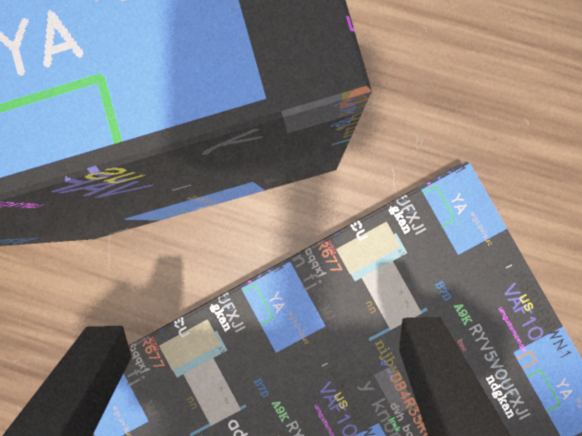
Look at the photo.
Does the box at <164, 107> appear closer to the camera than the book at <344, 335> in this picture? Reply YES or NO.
YES

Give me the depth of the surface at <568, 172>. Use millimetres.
~151 mm

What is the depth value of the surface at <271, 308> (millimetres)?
~145 mm

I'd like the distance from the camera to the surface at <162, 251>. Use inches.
~6.3 in

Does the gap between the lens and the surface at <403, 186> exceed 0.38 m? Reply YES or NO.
NO

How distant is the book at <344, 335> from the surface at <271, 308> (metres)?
~0.028 m

